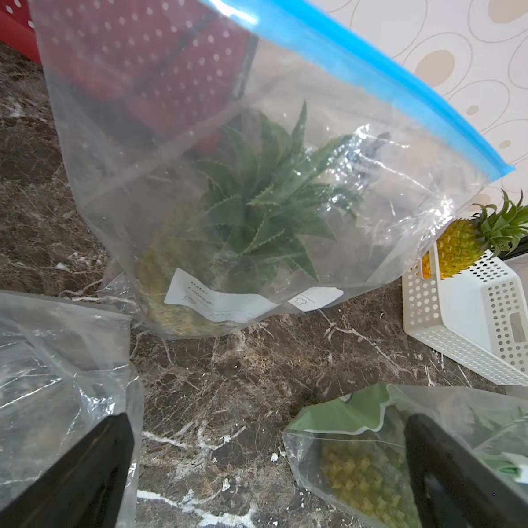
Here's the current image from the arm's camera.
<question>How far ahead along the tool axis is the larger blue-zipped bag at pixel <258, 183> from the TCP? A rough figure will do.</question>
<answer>0.07 m</answer>
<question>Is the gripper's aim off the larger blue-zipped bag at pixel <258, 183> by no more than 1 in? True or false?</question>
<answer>false</answer>
